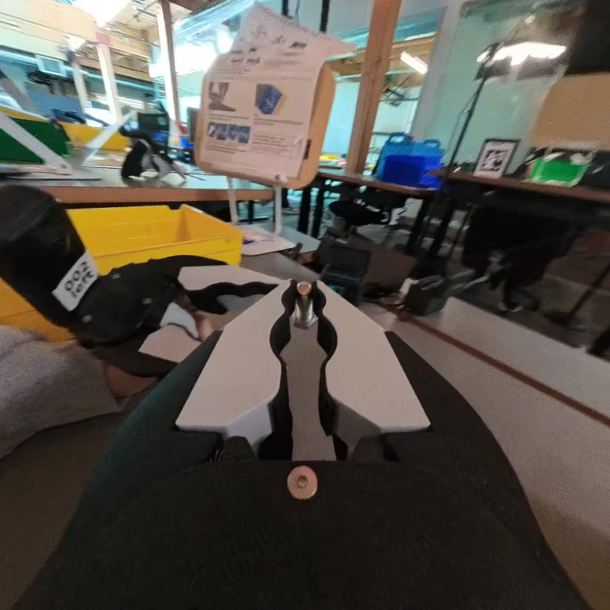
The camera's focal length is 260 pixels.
The estimated depth of the stand near column 260, row 99 from the camera is 55.9cm.
The silver bolt near column 303, row 308 sits 14.1cm from the camera.
Seen from the camera, point column 537, row 123 lies at a depth of 113.0cm.
In camera coordinates, point column 263, row 217 has a depth of 362.7cm.
